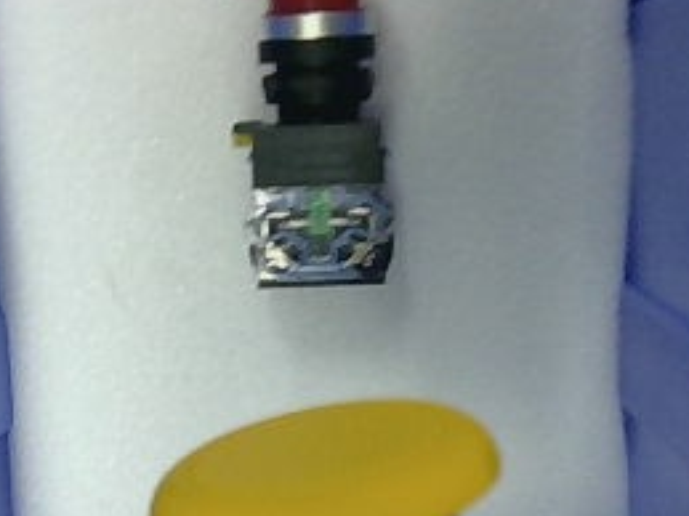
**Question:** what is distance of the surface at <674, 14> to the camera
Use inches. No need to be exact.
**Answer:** 11 in

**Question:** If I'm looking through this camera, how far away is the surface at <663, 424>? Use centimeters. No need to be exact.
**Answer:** 29 cm

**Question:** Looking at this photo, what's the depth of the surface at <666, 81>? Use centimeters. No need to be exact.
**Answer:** 29 cm

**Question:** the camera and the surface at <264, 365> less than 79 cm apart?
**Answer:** Yes

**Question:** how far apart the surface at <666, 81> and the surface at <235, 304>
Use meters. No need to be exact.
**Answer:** 0.13 m

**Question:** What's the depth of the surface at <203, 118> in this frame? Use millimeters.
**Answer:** 335 mm

